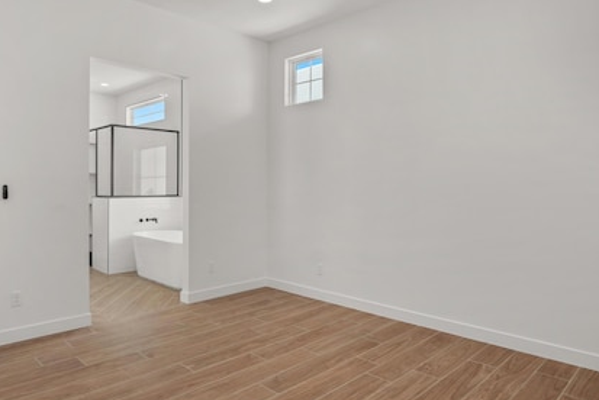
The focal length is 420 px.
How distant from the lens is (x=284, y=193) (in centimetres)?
492

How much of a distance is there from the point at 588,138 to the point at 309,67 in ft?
9.08

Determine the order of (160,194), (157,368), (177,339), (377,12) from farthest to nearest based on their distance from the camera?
(160,194), (377,12), (177,339), (157,368)

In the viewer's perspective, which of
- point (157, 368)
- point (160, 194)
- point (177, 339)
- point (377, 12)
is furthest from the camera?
point (160, 194)

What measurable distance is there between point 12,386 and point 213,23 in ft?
12.1

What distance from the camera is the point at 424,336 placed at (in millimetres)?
3568

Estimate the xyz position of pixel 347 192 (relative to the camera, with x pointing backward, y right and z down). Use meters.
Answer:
(-4.35, 0.47, -0.08)

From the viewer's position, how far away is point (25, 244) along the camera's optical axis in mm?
3148

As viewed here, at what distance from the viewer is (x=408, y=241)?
3917 millimetres

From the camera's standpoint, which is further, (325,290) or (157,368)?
(325,290)

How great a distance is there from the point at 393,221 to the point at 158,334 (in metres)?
2.30

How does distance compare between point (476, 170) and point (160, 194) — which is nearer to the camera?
point (476, 170)

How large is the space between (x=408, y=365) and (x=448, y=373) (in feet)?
0.83

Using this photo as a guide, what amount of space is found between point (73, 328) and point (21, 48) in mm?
2292

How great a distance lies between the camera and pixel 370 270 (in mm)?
4194

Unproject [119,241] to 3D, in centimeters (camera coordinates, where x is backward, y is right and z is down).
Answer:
(-560, -247, 56)

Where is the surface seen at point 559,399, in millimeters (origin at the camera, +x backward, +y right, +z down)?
(-2593, 1474, 1142)

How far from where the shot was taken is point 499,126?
340cm

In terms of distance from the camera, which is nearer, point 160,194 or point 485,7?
point 485,7

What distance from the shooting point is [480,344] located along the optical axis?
3.44 m

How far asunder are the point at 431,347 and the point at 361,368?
73 cm

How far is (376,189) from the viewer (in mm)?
4132

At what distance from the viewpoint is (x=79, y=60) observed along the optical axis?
11.2ft
